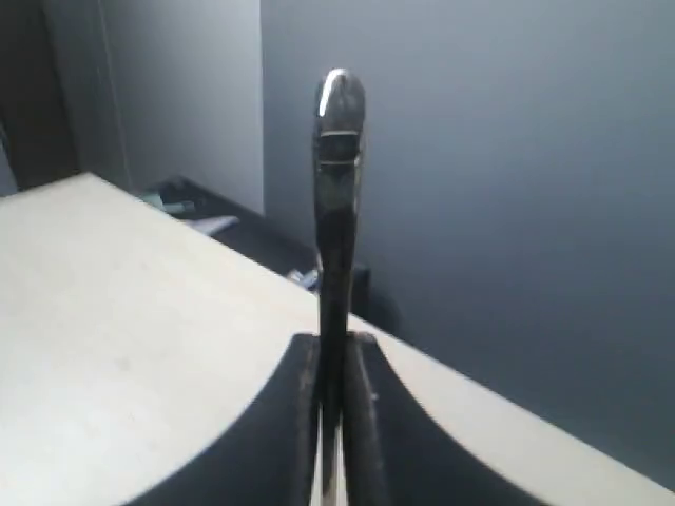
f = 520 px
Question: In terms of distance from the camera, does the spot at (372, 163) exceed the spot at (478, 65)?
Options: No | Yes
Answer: Yes

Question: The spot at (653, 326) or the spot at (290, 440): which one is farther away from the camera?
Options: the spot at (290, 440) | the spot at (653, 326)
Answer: the spot at (653, 326)

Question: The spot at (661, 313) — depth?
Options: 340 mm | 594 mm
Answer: 594 mm

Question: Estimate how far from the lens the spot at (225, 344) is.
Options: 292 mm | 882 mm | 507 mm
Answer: 507 mm

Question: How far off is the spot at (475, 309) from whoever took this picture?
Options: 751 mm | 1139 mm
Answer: 751 mm

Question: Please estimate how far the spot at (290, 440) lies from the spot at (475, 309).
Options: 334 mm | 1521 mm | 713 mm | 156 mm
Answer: 713 mm

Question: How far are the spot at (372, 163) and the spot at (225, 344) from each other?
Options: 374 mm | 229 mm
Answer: 374 mm

